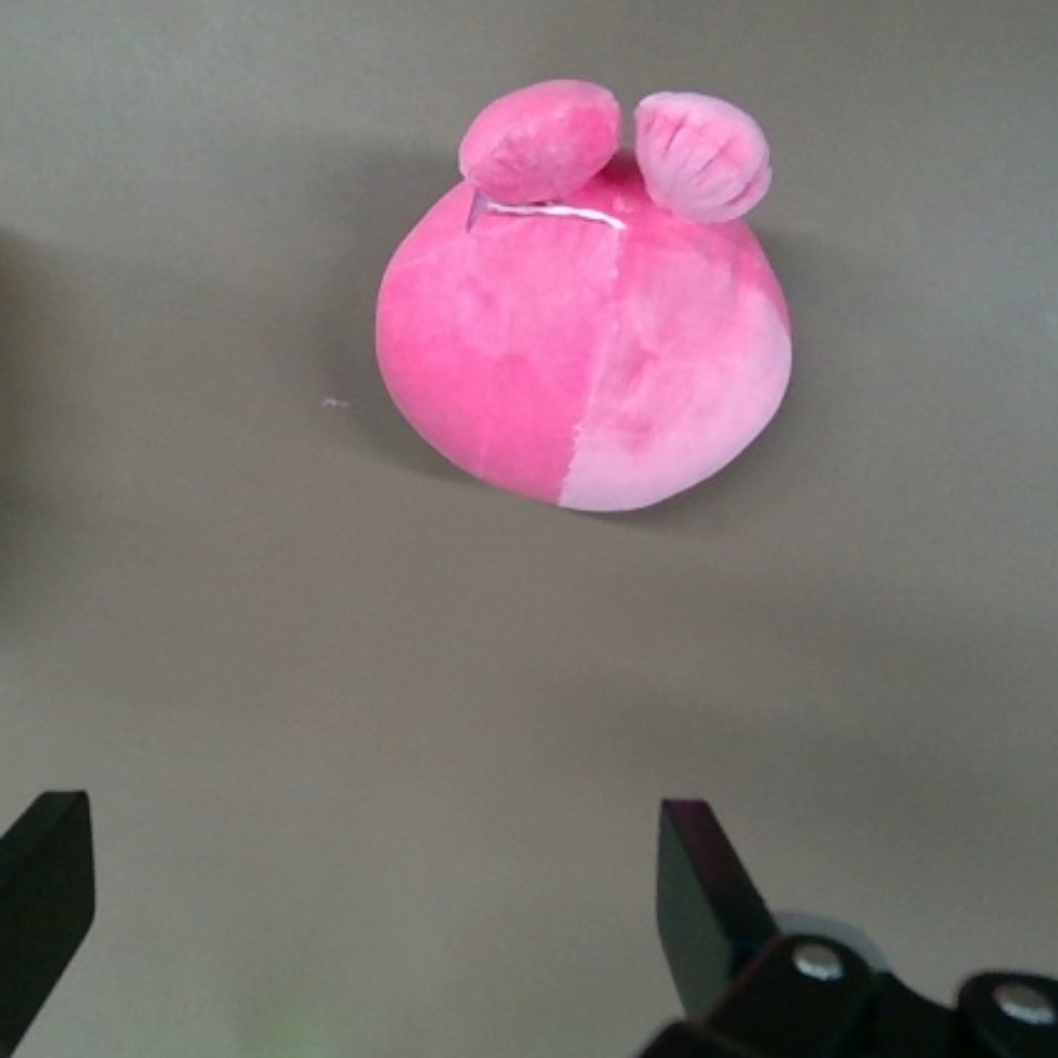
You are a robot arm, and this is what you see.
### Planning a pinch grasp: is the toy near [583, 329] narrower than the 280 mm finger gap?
Yes.

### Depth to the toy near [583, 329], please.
Depth: 38.1 cm.

